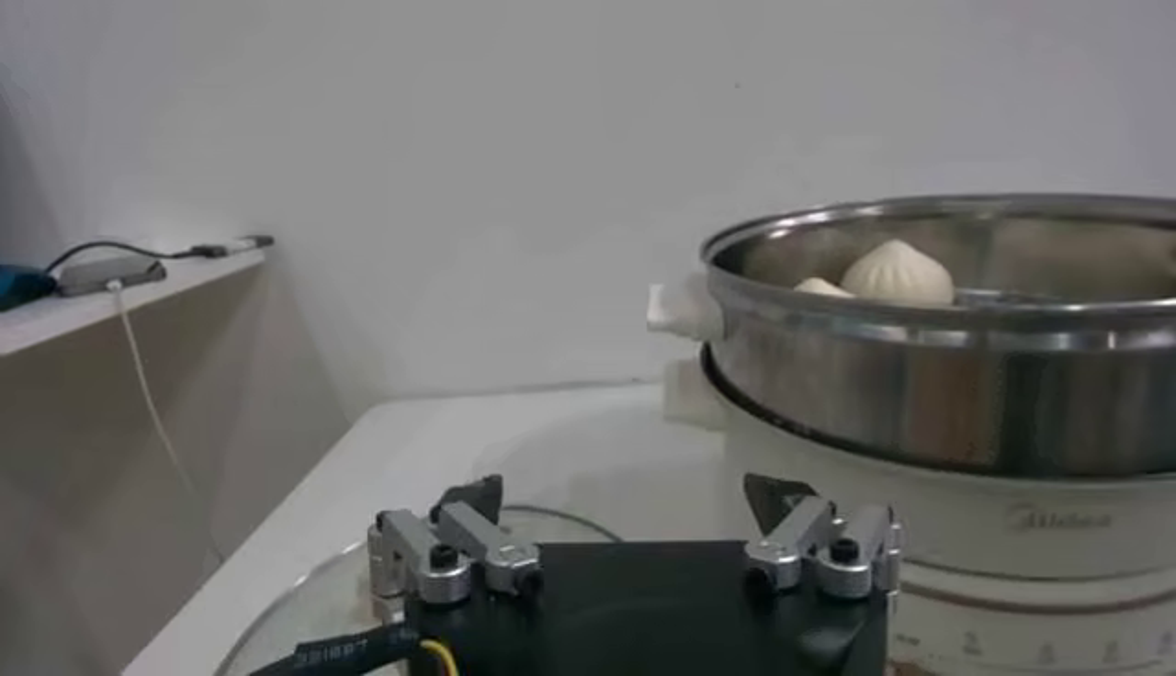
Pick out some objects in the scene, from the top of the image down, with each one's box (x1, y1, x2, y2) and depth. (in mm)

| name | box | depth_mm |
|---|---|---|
| white electric steamer pot | [649, 195, 1176, 674] | 237 |
| white steamed bun | [842, 239, 954, 305] | 418 |
| blue object | [0, 265, 57, 312] | 497 |

